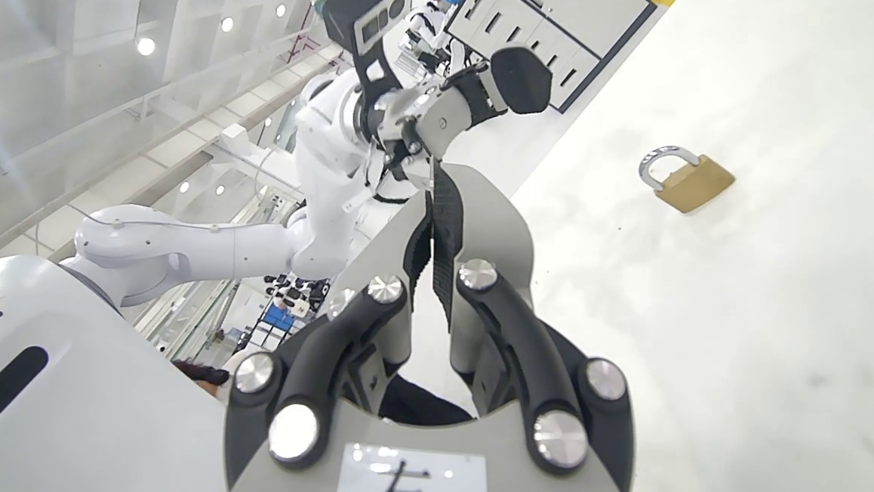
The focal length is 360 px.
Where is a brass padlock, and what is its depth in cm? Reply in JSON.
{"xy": [700, 181], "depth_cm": 25.3}
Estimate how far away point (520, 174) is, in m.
2.309
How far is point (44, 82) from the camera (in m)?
2.754
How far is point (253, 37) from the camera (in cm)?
483.5
